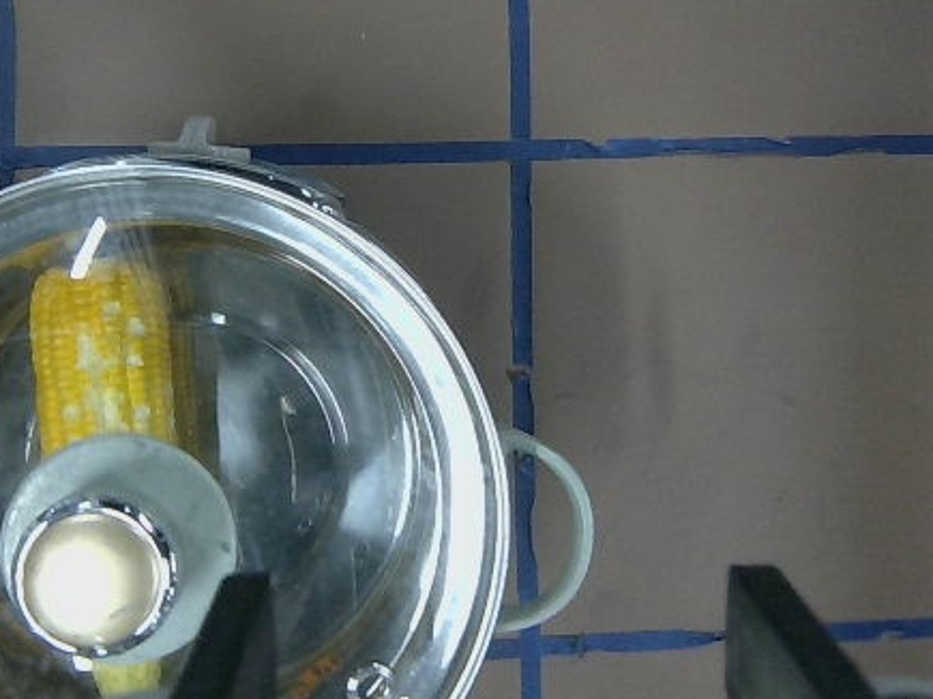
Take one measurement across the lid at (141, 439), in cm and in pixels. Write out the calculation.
Actual size ≈ 19.3 cm
Opposite edges: (141, 161), (141, 689)
Apparent size = 689 - 161 = 528 px
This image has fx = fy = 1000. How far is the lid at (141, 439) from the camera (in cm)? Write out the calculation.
Distance from the camera = focal length · actual size / apparent size = 1000 · 19.3 / 528 = 36.6 cm
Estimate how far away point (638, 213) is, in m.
0.48
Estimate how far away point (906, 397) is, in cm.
48.4
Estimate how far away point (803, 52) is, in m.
0.48
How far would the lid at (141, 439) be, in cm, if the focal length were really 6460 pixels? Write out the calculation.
Distance from the camera = focal length · actual size / apparent size = 6460 · 19.3 / 528 = 236.1 cm
